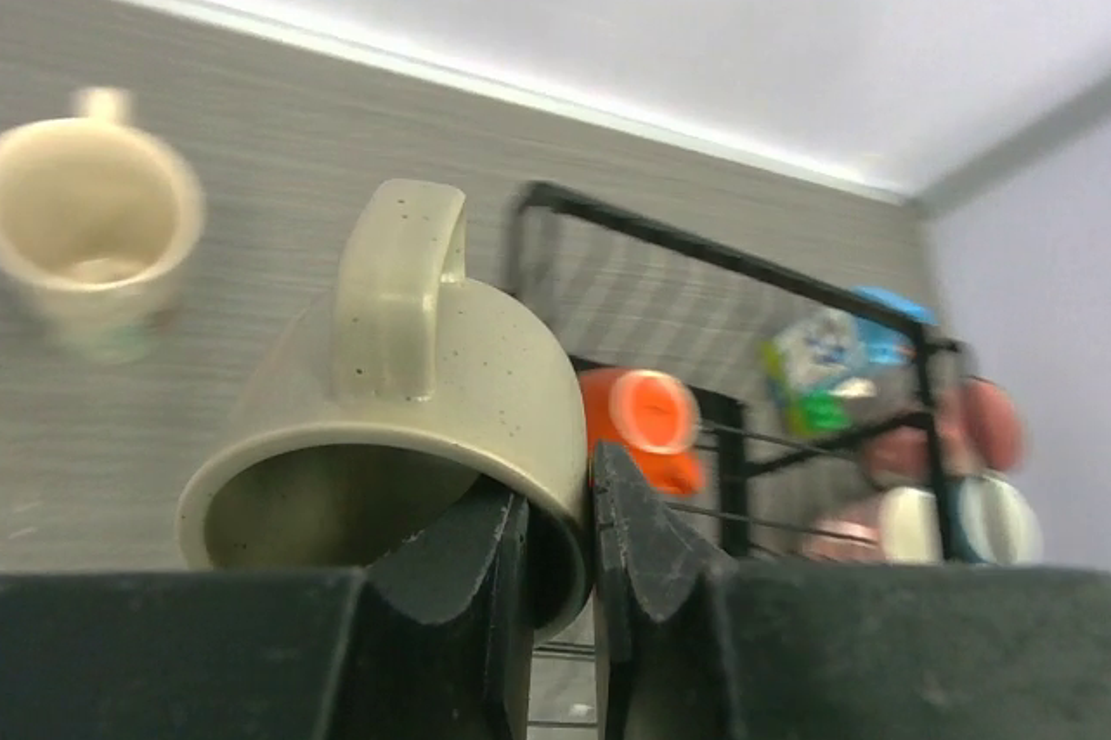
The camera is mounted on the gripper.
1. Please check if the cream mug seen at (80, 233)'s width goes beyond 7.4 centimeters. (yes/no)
Yes
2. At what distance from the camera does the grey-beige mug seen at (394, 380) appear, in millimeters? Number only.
104
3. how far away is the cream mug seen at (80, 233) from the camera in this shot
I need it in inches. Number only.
17.1
